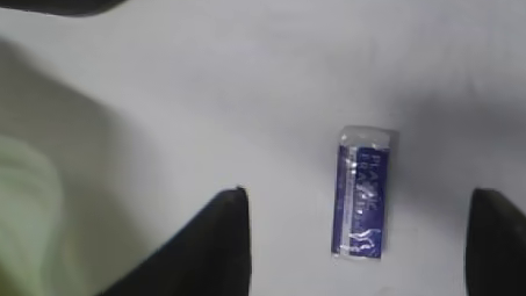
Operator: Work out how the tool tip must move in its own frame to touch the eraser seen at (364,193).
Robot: 0.5 centimeters to the right, 5.2 centimeters down and 10.2 centimeters forward.
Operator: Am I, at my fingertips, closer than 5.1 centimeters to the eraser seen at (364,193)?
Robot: No.
